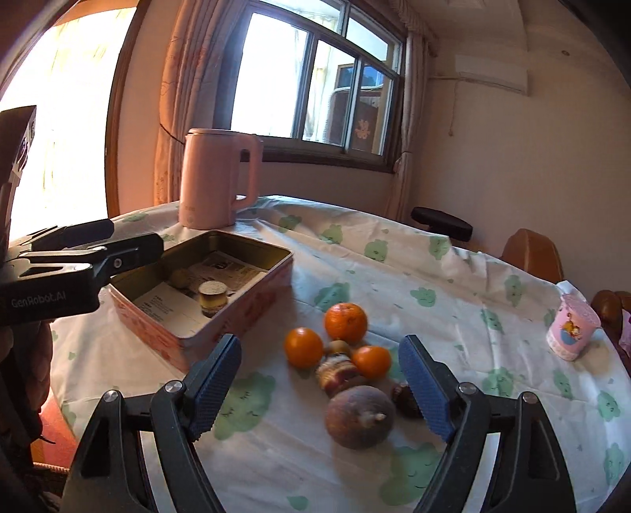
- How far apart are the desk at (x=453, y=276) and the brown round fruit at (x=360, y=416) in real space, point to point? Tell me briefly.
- approx 0.343 metres
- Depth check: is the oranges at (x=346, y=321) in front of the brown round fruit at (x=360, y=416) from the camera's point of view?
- no
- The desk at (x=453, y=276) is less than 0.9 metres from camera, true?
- yes
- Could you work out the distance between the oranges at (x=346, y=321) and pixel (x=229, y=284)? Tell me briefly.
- Close to 0.168 metres.
